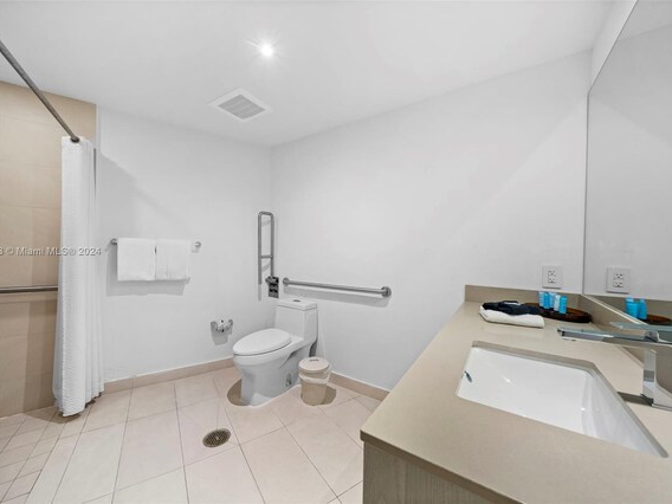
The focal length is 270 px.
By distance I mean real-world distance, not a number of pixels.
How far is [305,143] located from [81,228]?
5.70 ft

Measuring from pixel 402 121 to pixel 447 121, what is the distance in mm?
303

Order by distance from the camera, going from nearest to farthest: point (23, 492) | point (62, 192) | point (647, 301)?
point (647, 301) < point (23, 492) < point (62, 192)

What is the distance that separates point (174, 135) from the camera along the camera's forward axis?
218 centimetres

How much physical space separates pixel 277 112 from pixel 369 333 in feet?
5.80

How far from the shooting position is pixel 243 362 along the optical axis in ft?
5.89

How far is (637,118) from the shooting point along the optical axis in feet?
3.18

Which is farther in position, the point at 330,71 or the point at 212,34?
the point at 330,71

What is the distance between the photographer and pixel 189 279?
2.27m

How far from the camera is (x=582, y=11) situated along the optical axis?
1168 millimetres

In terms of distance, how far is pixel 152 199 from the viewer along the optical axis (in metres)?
2.10

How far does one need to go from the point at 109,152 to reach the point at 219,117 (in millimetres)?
823

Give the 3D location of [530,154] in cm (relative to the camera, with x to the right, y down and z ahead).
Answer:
(104, -52, 150)

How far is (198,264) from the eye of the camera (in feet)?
7.63

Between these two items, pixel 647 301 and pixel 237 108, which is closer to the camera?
pixel 647 301

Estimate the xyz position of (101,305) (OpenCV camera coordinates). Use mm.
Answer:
(-1673, 383, 1886)

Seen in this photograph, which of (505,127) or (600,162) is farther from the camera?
(505,127)

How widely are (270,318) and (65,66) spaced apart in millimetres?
2303

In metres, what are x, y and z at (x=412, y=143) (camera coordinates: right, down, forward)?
(0.51, -0.73, 1.87)

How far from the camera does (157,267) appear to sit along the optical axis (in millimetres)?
2070

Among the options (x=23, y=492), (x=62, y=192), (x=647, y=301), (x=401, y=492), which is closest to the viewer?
(x=401, y=492)

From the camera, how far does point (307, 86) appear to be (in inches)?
66.2

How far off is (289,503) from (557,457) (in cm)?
117
